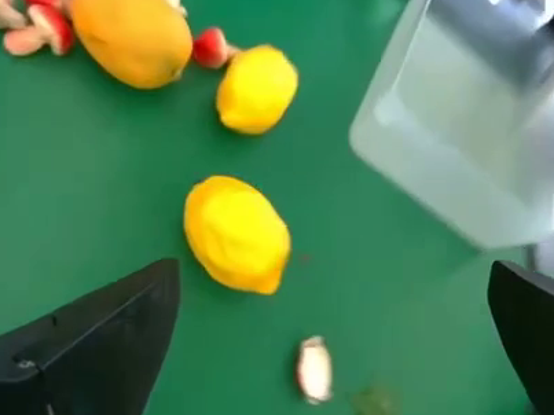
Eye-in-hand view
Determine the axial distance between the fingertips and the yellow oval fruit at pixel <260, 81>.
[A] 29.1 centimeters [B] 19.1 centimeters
B

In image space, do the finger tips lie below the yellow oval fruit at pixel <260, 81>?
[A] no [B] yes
B

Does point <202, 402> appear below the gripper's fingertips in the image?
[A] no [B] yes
B

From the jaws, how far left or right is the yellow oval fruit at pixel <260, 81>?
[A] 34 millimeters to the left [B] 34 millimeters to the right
A

